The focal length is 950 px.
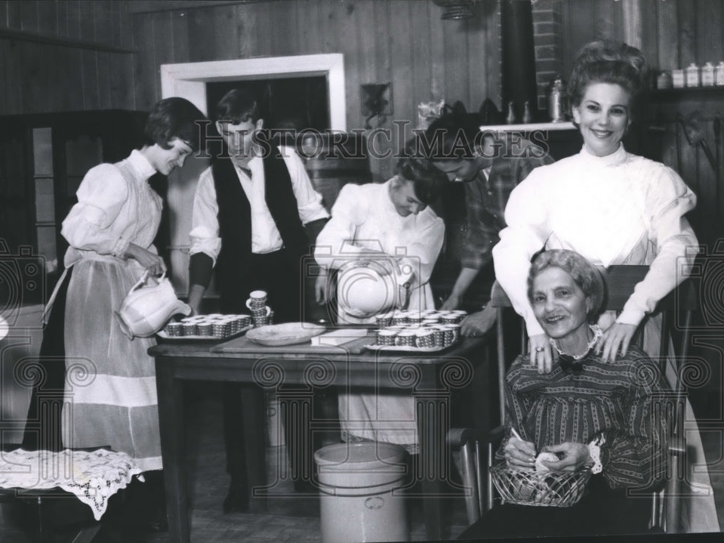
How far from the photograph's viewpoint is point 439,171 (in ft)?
12.4

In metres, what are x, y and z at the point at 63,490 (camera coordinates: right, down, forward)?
(-1.03, 0.76, 3.30)

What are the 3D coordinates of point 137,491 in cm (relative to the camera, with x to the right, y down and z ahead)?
(-95, 93, 404)

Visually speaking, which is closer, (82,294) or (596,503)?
(596,503)

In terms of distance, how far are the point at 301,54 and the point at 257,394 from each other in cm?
146

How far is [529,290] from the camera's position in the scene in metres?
3.33

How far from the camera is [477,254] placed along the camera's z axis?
3736mm

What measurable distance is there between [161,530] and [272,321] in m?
0.97

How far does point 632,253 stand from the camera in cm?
339

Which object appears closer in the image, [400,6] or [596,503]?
[596,503]

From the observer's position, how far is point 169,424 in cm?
362

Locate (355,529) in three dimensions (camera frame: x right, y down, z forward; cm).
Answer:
(-2, 94, 349)

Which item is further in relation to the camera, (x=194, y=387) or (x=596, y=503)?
(x=194, y=387)

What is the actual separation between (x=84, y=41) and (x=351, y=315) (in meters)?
1.59

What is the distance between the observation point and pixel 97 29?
3963 millimetres

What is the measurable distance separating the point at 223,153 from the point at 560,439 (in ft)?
5.92

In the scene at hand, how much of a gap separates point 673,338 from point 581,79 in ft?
3.21

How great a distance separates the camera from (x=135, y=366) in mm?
3959

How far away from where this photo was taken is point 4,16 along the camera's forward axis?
3997 mm

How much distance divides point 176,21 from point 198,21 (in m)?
0.09

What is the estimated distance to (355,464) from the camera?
11.6 ft
